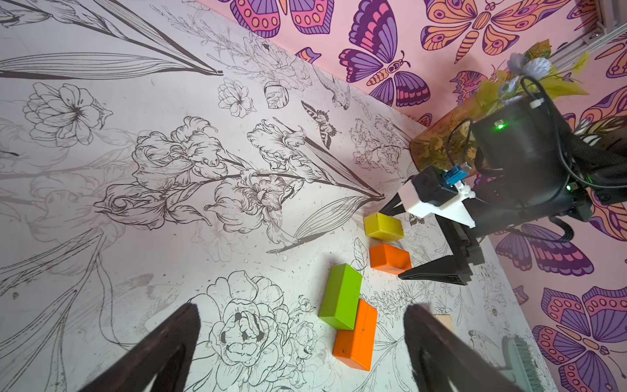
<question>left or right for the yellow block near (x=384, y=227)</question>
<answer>right</answer>
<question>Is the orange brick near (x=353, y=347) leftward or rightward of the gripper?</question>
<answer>right</answer>
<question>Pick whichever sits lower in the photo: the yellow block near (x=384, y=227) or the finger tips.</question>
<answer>the finger tips</answer>
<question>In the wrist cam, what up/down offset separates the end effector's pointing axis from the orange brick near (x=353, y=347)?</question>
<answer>15.3 cm down</answer>
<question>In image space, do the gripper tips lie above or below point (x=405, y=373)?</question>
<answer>above</answer>
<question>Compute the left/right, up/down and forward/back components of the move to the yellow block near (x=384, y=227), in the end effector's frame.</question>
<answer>12.5 cm right, then 11.2 cm down, then 21.8 cm forward</answer>
